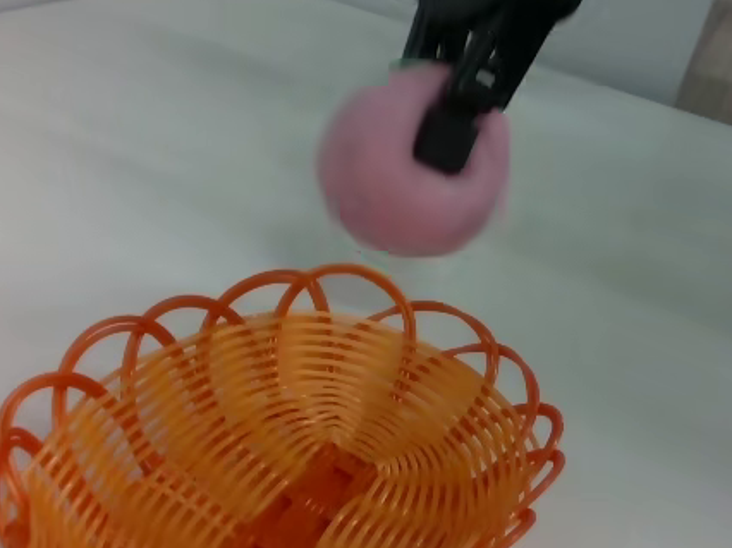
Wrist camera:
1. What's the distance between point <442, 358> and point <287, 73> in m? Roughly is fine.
Roughly 0.35 m
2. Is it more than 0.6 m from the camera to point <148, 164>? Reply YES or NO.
NO
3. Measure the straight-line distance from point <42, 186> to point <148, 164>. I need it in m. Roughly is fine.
Roughly 0.06 m
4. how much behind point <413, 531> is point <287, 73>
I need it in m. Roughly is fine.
Roughly 0.36 m
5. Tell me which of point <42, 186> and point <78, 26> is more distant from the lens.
Point <78, 26>
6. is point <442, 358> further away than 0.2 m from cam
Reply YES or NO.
YES
